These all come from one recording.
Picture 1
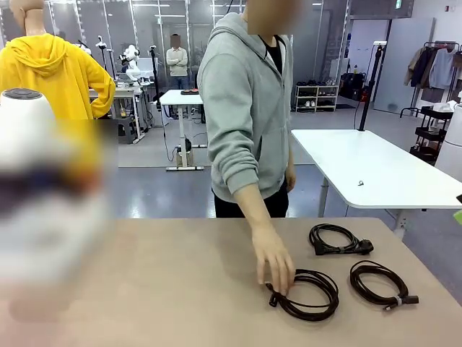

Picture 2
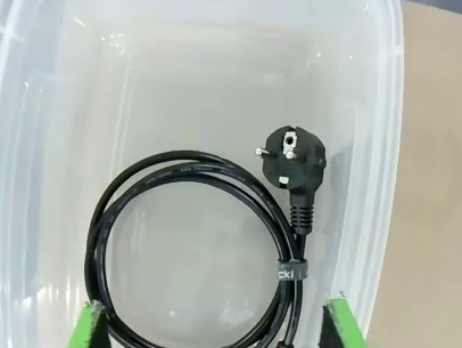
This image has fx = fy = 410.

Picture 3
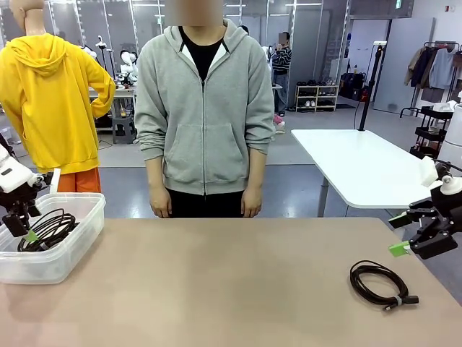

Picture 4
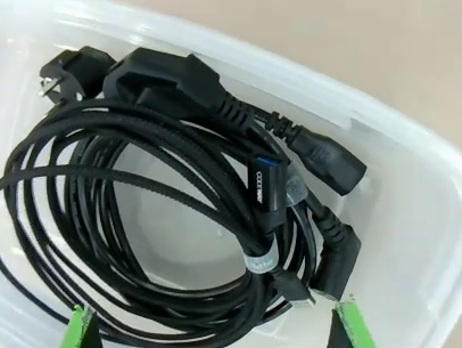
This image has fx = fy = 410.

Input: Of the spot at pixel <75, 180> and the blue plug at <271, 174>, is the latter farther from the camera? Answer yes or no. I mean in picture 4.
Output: No.
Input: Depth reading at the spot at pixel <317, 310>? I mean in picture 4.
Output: 273 mm or so.
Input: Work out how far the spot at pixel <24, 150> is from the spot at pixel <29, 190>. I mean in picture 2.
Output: Best guess: 29 mm.
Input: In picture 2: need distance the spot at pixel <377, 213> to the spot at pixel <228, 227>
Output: 133 mm
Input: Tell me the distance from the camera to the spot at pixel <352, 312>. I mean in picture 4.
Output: Roughly 124 mm.
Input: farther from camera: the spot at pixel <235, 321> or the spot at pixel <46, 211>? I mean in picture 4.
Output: The spot at pixel <46, 211> lies farther out.
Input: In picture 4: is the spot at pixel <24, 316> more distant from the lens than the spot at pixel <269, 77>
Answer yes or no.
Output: Yes.
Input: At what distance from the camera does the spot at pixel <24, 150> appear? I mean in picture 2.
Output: The spot at pixel <24, 150> sits about 230 mm away.
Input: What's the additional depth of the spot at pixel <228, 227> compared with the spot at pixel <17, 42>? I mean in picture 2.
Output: The gap is 85 mm.
